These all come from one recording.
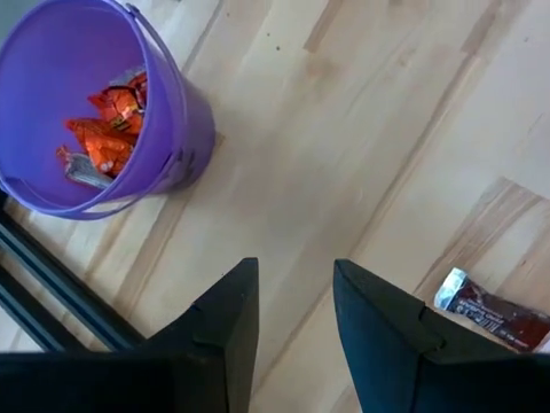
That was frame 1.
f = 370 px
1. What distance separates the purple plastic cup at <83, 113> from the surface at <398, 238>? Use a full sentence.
In the real scene, the purple plastic cup at <83, 113> and the surface at <398, 238> are separated by 28cm, point to point.
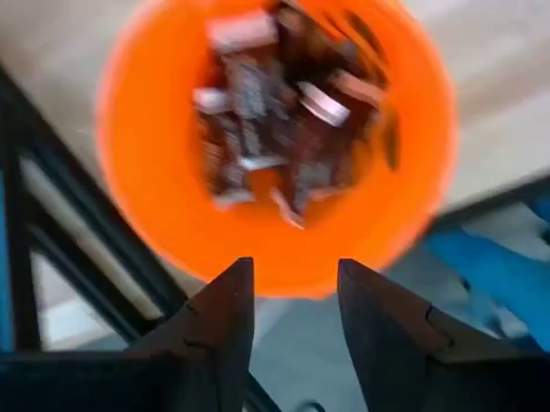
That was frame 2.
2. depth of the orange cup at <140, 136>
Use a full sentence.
Relative to the camera, the orange cup at <140, 136> sits at a depth of 17cm.
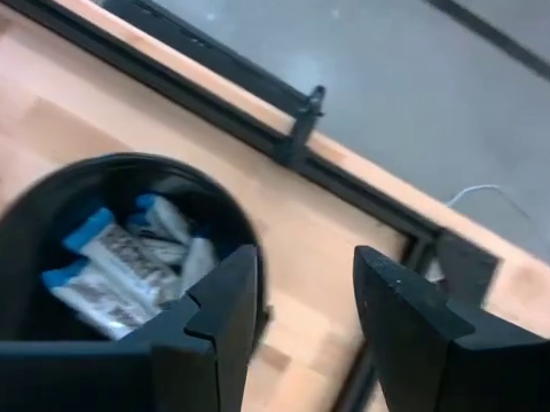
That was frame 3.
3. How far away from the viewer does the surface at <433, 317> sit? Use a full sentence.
Measured from the camera, the surface at <433, 317> is 6cm away.
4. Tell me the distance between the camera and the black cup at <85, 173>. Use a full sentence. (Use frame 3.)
The photo places the black cup at <85, 173> at a depth of 21cm.
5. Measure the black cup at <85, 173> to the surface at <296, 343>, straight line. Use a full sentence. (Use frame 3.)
The black cup at <85, 173> and the surface at <296, 343> sit about 21cm from each other.
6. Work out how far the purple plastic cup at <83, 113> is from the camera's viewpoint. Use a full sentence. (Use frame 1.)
From where the picture was taken, the purple plastic cup at <83, 113> is about 31cm away.
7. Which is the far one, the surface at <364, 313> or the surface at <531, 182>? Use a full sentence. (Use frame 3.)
Checking the surface at <364, 313> against the surface at <531, 182>, the farther from the camera turns out to be the surface at <531, 182>.
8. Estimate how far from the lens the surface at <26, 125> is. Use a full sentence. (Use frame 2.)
Looking through the camera, the surface at <26, 125> is about 24cm away.
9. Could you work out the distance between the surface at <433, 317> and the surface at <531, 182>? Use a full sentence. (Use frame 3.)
The distance of the surface at <433, 317> from the surface at <531, 182> is about 159cm.
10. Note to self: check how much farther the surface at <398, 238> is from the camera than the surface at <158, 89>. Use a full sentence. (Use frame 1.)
Along the viewing axis, the surface at <398, 238> lies beyond the surface at <158, 89> by 6cm.
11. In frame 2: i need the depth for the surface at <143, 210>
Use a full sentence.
Measured from the camera, the surface at <143, 210> is 17cm away.
